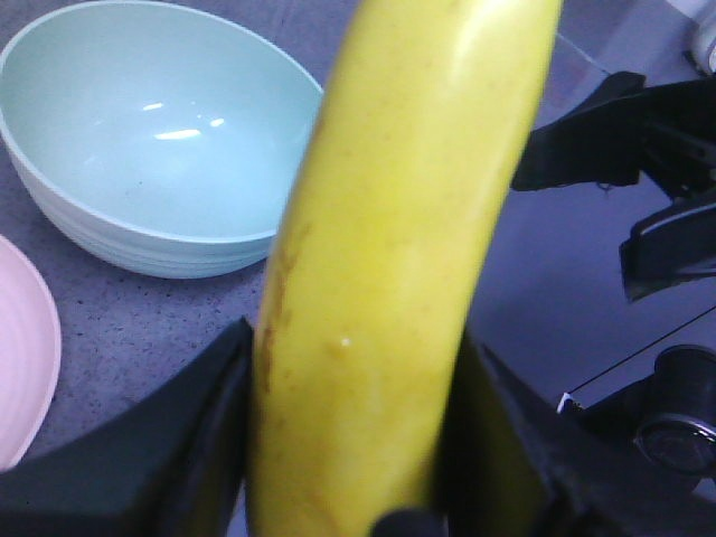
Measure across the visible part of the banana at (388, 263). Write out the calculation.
True size ≈ 3.7 cm
Edge pixels: (278, 233), (474, 287)
Size in the image = √((474 - 278)² + (287 - 233)²) = 203 px
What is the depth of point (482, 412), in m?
0.09
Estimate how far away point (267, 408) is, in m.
0.10
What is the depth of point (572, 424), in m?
0.09
